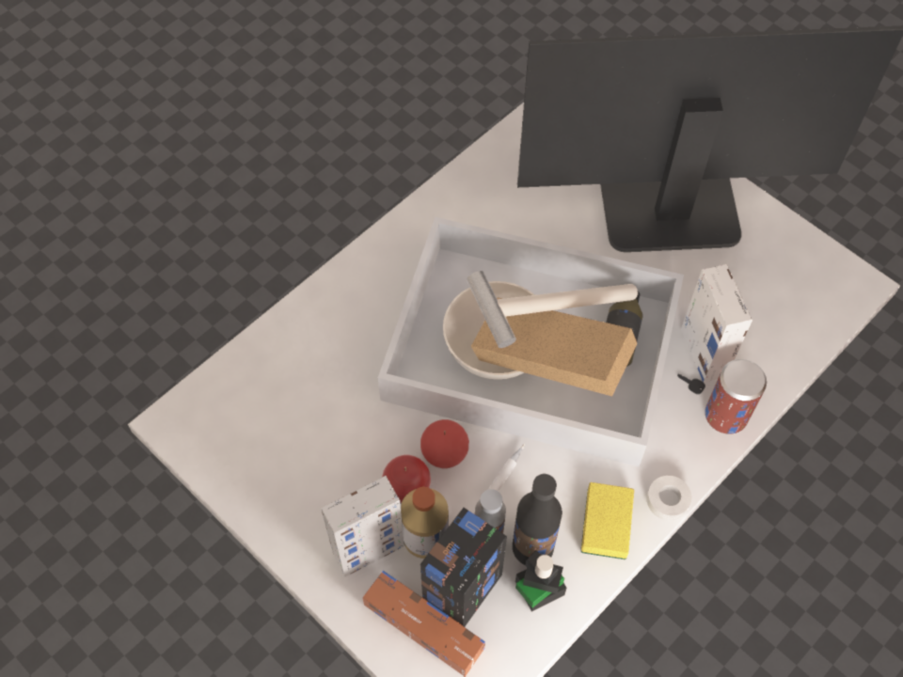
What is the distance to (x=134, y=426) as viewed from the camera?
173.1cm

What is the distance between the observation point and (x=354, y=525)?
1.474 metres

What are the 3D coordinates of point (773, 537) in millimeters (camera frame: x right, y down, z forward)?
(716, 442, 2560)

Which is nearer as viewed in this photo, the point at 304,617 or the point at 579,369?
the point at 579,369

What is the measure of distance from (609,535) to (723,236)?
56.7cm

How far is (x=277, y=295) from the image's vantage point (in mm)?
2869

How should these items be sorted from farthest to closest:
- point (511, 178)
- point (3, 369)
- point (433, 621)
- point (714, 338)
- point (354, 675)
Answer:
point (3, 369) → point (354, 675) → point (511, 178) → point (714, 338) → point (433, 621)

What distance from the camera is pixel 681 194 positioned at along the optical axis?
1.846 m

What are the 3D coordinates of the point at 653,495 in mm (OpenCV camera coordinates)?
(290, 227, 1657)

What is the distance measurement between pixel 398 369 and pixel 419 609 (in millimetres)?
390

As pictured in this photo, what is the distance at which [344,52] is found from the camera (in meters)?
3.271

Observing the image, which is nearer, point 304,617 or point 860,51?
point 860,51

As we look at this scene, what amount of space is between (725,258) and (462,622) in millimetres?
750

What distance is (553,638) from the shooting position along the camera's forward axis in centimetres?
157.4

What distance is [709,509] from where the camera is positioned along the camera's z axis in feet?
8.507

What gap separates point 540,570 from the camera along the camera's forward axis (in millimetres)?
1483

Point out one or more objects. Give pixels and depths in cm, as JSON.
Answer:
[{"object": "box", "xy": [562, 349], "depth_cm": 164.5}, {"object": "key", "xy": [693, 385], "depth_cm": 176.3}]

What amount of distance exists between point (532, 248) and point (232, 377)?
0.508m
